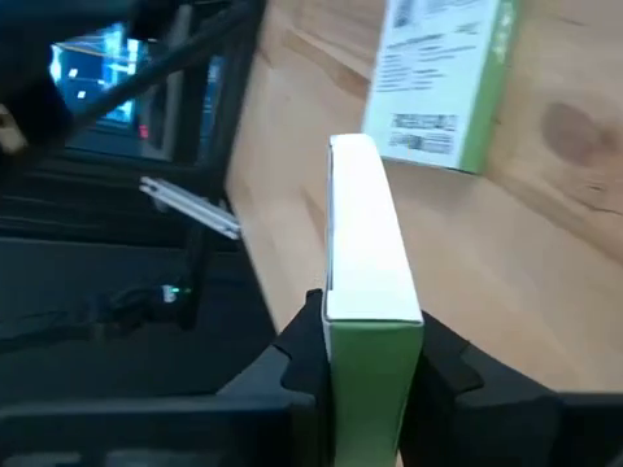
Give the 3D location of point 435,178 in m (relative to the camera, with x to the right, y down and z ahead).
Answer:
(0.063, -0.028, 0.212)

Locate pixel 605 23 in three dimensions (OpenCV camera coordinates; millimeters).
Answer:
(101, -72, 141)

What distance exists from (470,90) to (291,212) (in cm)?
22.7

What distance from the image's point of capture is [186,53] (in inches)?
20.00

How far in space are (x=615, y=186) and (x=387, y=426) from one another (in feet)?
0.379

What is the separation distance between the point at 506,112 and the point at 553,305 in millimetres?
82

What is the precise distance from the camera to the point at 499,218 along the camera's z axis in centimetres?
17.4

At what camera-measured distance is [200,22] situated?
714 millimetres

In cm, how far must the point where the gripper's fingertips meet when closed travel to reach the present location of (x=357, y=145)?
4.4

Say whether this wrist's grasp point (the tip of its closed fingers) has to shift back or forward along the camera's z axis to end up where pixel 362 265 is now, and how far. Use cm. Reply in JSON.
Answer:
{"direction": "back", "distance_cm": 3.3}

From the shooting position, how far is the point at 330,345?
0.222 ft

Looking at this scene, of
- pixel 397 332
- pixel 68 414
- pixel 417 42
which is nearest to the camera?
pixel 68 414

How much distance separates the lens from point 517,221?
167 millimetres

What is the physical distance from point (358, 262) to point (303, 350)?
18 mm

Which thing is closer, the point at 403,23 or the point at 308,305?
the point at 308,305

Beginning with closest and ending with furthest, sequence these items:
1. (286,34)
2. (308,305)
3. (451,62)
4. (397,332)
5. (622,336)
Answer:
(397,332) < (308,305) < (622,336) < (451,62) < (286,34)

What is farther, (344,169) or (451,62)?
(451,62)

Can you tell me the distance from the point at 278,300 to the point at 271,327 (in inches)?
1.21

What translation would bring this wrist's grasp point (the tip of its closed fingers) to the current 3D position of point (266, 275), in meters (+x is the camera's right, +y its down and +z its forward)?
(-0.058, 0.023, 0.312)

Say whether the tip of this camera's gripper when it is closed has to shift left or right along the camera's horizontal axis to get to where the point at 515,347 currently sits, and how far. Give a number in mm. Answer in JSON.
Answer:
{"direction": "right", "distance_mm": 67}

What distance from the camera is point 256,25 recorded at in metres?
0.515

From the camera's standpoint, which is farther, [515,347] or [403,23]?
[403,23]

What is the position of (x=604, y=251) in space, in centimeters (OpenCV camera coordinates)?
(9.7, 0.6, 13.6)

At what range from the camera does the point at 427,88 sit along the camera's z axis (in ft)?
0.651

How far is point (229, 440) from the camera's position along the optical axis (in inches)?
1.38

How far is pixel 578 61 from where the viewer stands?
14.9 cm

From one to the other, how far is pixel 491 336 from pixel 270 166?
0.315 meters
